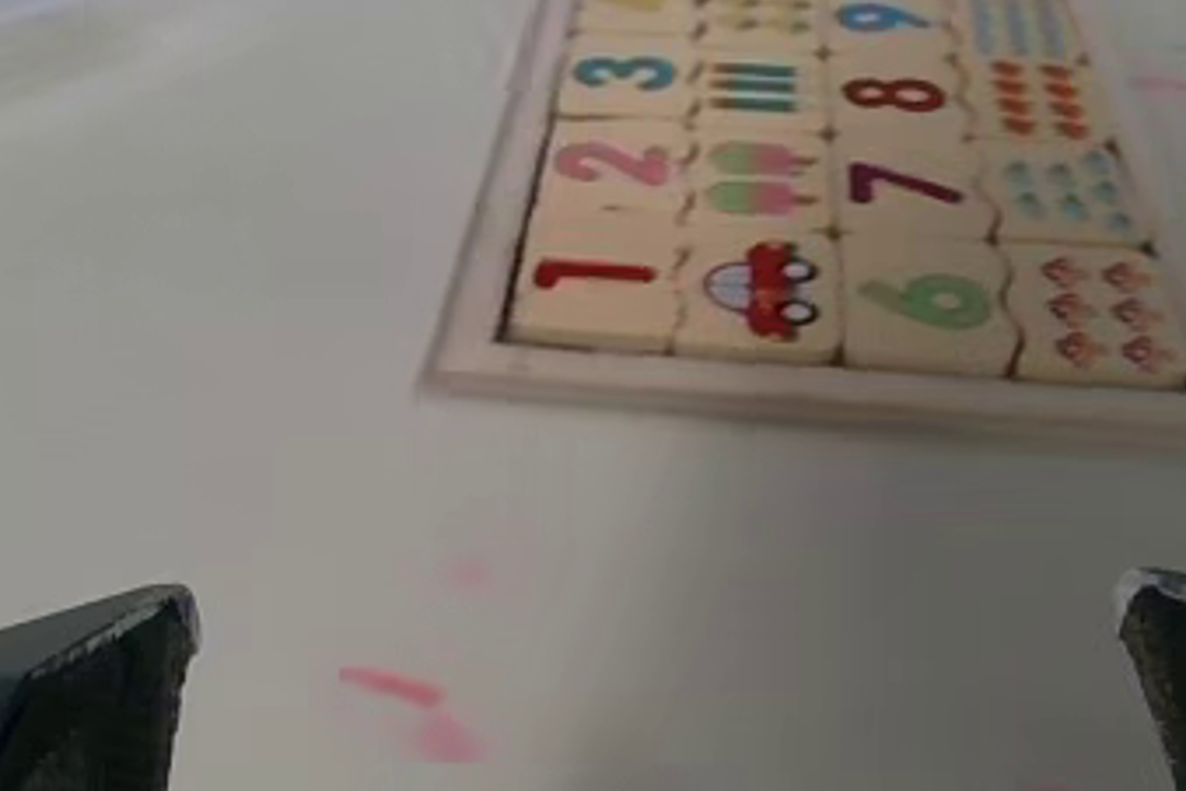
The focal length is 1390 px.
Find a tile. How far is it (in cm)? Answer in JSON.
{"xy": [925, 299], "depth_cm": 23.4}
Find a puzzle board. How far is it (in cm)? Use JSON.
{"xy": [823, 169], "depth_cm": 26.6}
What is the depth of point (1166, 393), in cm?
22.1
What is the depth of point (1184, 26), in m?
0.322
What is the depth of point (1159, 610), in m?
0.097
